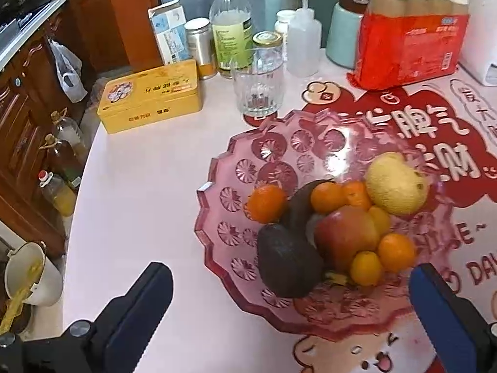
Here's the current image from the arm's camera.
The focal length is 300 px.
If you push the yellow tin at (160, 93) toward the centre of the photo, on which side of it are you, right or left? left
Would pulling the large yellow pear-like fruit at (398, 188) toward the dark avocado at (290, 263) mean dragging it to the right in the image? no
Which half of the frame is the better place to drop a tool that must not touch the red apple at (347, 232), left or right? left
